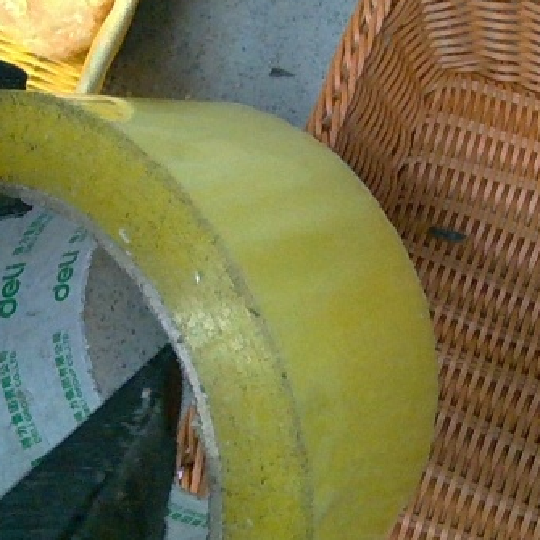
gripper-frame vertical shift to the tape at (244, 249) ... 2 centimeters up
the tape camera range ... 9 centimeters
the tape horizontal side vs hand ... Left
